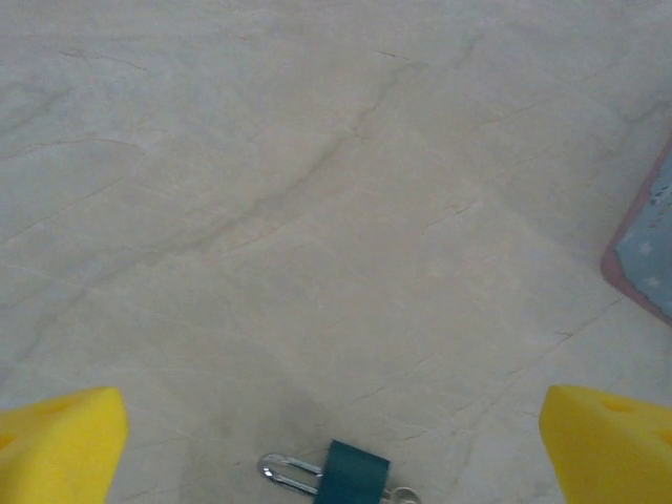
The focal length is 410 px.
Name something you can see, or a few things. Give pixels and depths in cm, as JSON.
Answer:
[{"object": "padlock", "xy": [354, 475], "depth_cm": 15.5}, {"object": "silver shackle", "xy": [289, 470], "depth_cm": 16.6}]

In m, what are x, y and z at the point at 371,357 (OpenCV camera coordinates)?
(0.019, 0.047, 0.186)

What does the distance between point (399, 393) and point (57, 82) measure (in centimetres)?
24.8

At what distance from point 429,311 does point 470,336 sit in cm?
2.2

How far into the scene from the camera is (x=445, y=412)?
17.9 centimetres

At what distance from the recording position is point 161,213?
0.672 feet

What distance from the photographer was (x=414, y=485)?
0.549ft

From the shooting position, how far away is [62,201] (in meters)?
0.20

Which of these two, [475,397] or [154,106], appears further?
[154,106]

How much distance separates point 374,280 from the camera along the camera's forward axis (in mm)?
200

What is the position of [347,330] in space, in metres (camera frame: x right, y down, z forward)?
(0.008, 0.035, 0.190)

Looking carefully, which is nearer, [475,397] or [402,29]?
[475,397]

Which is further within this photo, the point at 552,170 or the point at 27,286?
the point at 552,170

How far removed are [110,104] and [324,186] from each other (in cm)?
12.9

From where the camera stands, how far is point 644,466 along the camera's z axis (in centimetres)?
6.5

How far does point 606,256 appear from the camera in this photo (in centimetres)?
21.6

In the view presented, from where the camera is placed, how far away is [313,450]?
16.9 centimetres

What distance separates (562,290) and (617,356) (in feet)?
0.13
